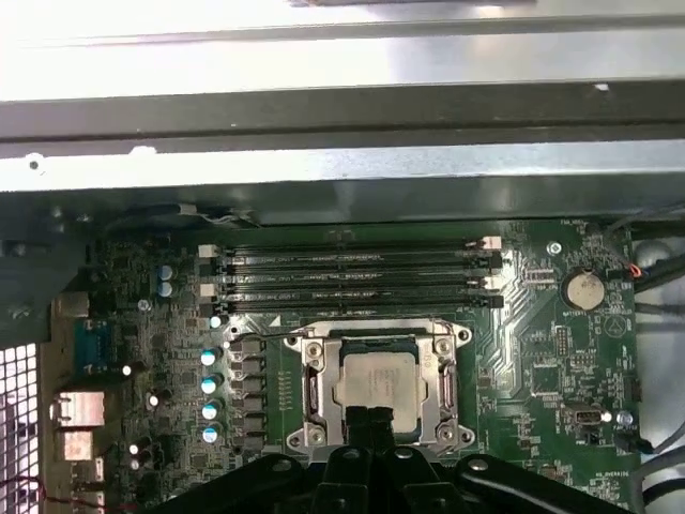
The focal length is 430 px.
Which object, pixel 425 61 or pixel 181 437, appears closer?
pixel 181 437

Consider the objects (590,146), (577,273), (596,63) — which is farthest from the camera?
(596,63)

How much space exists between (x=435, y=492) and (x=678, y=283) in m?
0.242

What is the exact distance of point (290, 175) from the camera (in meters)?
0.087

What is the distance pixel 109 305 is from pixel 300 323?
0.340 ft

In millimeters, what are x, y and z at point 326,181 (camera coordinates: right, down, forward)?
(-3, -17, 88)

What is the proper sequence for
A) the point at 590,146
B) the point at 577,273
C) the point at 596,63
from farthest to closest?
the point at 596,63 > the point at 577,273 > the point at 590,146

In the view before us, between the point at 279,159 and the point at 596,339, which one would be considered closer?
the point at 279,159

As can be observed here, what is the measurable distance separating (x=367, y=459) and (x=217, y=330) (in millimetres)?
144

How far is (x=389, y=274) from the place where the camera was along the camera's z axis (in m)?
0.233

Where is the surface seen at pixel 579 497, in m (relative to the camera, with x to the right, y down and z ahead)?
(0.053, 0.052, 0.093)

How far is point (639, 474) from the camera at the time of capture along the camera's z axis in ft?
0.707

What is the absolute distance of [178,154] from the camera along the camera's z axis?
8.7cm

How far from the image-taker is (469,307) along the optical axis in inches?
9.19

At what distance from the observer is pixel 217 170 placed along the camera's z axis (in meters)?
0.087

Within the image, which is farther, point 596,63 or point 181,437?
point 596,63

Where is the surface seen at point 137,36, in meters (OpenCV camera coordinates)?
(-0.126, -0.140, 0.262)

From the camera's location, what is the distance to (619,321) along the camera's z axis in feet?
0.763

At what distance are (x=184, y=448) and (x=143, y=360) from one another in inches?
2.10

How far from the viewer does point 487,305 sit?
226mm

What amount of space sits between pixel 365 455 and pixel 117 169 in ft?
0.307

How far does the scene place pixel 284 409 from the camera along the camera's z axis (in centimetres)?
23.3

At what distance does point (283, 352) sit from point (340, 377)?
3.4 cm
